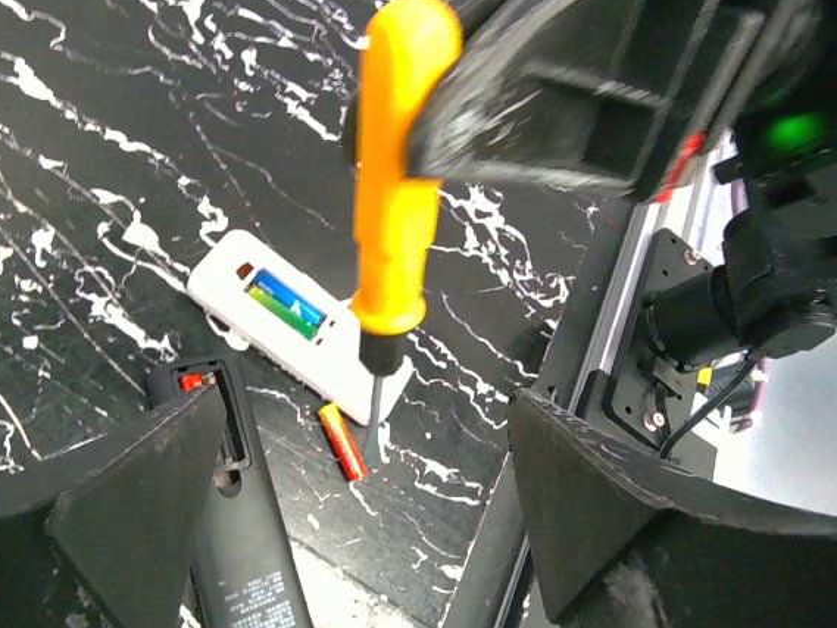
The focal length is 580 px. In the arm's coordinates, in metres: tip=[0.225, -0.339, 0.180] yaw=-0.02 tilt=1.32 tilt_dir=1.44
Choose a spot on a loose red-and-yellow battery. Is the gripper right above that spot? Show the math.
Loose red-and-yellow battery: at (340, 441)
Going straight down, the gripper lands at: (242, 489)
Error right in the image ≈ 0.052 m
Error up in the image ≈ 0.031 m
Image right, in the arm's axes = (cos(yaw), sin(yaw)) = (cos(-0.02), sin(-0.02)) = (1.000, -0.020)
Image up, in the arm's axes = (-sin(yaw), cos(yaw)) = (0.020, 1.000)
Move = error right × image right + error up × image up = 0.052 × (1.000, -0.020) + 0.031 × (0.020, 1.000) = (0.053, 0.030) m
Target = tip + move = (0.225, -0.339) + (0.053, 0.030) = (0.278, -0.309) m
Distance to move = √(0.053² + 0.030²) = 0.061 m
Lined up (within 0.02 m)? 0.061 ≥ 0.02, so no
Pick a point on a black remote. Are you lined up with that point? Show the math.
Black remote: at (241, 546)
Going straight down, the gripper lands at: (242, 489)
Error right in the image ≈ 0.003 m
Error up in the image ≈ -0.025 m
Image right, in the arm's axes = (cos(yaw), sin(yaw)) = (cos(-0.02), sin(-0.02)) = (1.000, -0.020)
Image up, in the arm's axes = (-sin(yaw), cos(yaw)) = (0.020, 1.000)
Move = error right × image right + error up × image up = 0.003 × (1.000, -0.020) + (-0.025) × (0.020, 1.000) = (0.003, -0.025) m
Target = tip + move = (0.225, -0.339) + (0.003, -0.025) = (0.228, -0.364) m
Distance to move = √(0.003² + (-0.025)²) = 0.025 m
Lined up (within 0.02 m)? 0.025 ≥ 0.02, so no
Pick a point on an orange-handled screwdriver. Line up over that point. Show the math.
Orange-handled screwdriver: at (396, 163)
Going straight down, the gripper lands at: (242, 489)
Error right in the image ≈ -0.013 m (measured in the arm's xy plane; from this camera angle, the point appears right of the landing spot)
Error up in the image ≈ 0.035 m
Image right, in the arm's axes = (cos(yaw), sin(yaw)) = (cos(-0.02), sin(-0.02)) = (1.000, -0.020)
Image up, in the arm's axes = (-sin(yaw), cos(yaw)) = (0.020, 1.000)
Move = error right × image right + error up × image up = -0.013 × (1.000, -0.020) + 0.035 × (0.020, 1.000) = (-0.012, 0.035) m
Target = tip + move = (0.225, -0.339) + (-0.012, 0.035) = (0.213, -0.304) m
Distance to move = √((-0.012)² + 0.035²) = 0.037 m
Lined up before the move (within 0.02 m)? 0.037 ≥ 0.02, so no
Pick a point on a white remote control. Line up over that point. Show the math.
White remote control: at (265, 314)
Going straight down, the gripper lands at: (242, 489)
Error right in the image ≈ 0.002 m
Error up in the image ≈ 0.092 m
Image right, in the arm's axes = (cos(yaw), sin(yaw)) = (cos(-0.02), sin(-0.02)) = (1.000, -0.020)
Image up, in the arm's axes = (-sin(yaw), cos(yaw)) = (0.020, 1.000)
Move = error right × image right + error up × image up = 0.002 × (1.000, -0.020) + 0.092 × (0.020, 1.000) = (0.004, 0.092) m
Target = tip + move = (0.225, -0.339) + (0.004, 0.092) = (0.229, -0.247) m
Distance to move = √(0.004² + 0.092²) = 0.092 m
Lined up before the move (within 0.02 m)? 0.092 ≥ 0.02, so no
